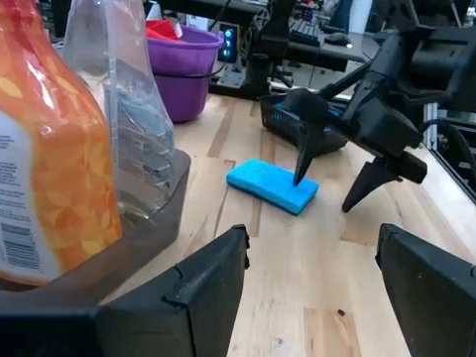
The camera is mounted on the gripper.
the blue sponge camera range = 40 cm
the black basket at 282,123 camera range = 54 cm
the blue sponge horizontal offset from tool tip = left 4 cm
lateral correction for the black basket at 282,123 = left
